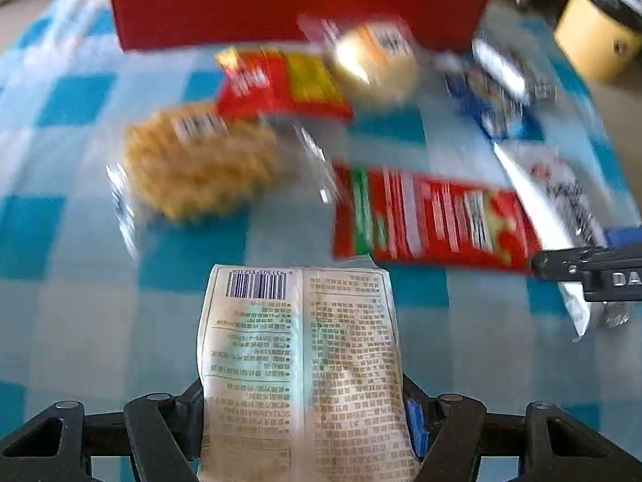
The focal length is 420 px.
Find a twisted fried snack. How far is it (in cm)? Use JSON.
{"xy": [197, 166], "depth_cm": 19.7}
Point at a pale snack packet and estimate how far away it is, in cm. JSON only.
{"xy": [303, 351], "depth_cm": 12.6}
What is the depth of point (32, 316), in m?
0.184
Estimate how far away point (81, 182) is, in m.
0.217
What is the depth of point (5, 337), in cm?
17.8
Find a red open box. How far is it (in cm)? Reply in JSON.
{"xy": [253, 8], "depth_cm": 25.0}
